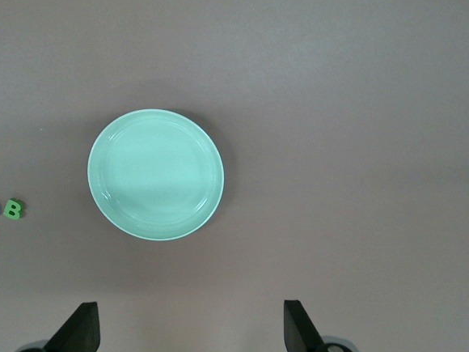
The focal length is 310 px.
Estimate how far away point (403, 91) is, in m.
0.435
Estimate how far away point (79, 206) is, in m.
0.498
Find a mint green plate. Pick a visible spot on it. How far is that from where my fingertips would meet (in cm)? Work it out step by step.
Where the fingertips would meet: at (191, 306), depth ≈ 16.4 cm
Mint green plate: at (157, 175), depth ≈ 47.6 cm
Ahead = object depth − fingertip depth = 47.6 − 16.4 = 31.2 cm
Right of the fingertips ≈ -7.2 cm
Down from the fingertips ≈ -8.6 cm
Total distance = √(ahead² + right² + down²) = √(31.2² + (-7.2)² + (-8.6)²) = 33.2 cm
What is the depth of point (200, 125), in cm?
45.5
